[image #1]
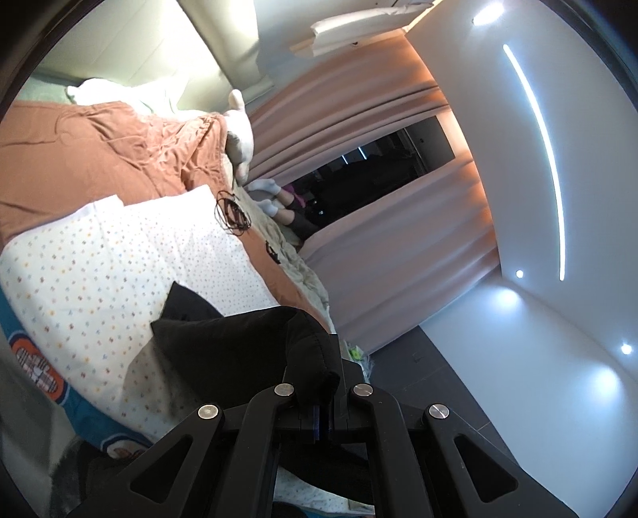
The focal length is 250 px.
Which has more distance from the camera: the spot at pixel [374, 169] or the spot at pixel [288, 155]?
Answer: the spot at pixel [374, 169]
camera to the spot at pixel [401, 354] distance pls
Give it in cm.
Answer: about 225 centimeters
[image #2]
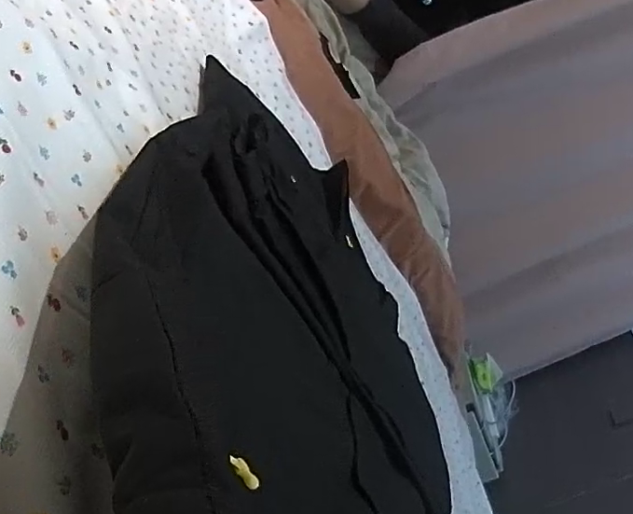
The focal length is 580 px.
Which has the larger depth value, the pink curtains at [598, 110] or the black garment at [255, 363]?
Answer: the pink curtains
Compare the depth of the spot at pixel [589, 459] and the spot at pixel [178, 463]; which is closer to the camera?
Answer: the spot at pixel [178, 463]
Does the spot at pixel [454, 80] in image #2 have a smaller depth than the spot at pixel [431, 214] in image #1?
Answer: yes
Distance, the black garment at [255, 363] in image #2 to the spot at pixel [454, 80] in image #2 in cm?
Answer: about 146 centimeters
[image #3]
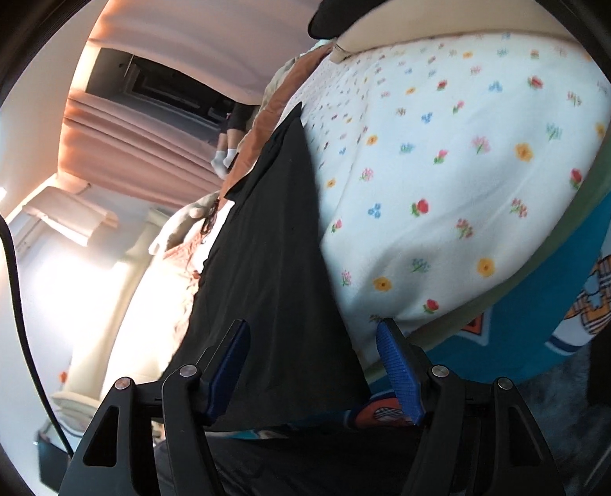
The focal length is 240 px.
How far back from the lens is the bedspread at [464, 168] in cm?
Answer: about 7 centimeters
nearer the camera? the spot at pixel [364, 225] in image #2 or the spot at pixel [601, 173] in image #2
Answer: the spot at pixel [364, 225] in image #2
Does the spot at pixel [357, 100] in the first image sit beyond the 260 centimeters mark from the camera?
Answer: no
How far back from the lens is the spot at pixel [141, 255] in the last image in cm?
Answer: about 151 centimeters
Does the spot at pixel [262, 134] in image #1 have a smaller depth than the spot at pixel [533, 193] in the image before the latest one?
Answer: yes
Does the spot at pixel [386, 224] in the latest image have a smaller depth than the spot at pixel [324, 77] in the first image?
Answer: yes
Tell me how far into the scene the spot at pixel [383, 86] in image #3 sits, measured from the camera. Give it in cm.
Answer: about 14 centimeters
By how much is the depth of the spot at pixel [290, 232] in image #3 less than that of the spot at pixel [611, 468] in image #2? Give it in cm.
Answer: 162 centimeters
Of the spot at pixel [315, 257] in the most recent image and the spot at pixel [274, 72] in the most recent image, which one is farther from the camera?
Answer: the spot at pixel [274, 72] in the most recent image
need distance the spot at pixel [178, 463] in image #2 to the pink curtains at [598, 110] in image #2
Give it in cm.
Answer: about 192 centimeters
